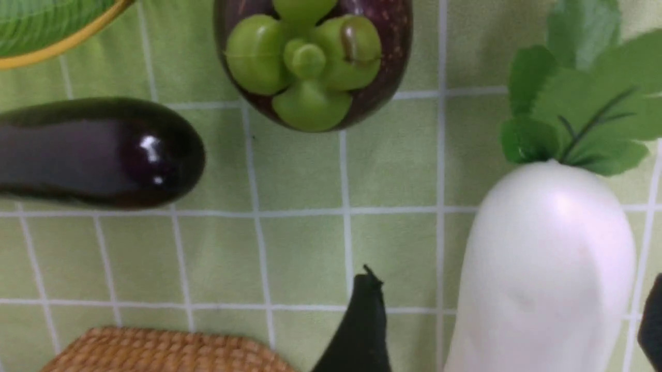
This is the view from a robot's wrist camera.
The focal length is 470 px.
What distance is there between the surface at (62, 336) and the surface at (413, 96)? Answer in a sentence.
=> It comes to 21.9 centimetres.
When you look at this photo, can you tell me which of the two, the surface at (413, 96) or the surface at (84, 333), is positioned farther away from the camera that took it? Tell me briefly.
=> Probably the surface at (84, 333).
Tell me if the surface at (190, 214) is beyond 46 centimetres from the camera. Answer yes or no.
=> No.
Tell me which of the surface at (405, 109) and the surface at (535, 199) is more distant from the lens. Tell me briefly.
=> The surface at (405, 109), I'd say.
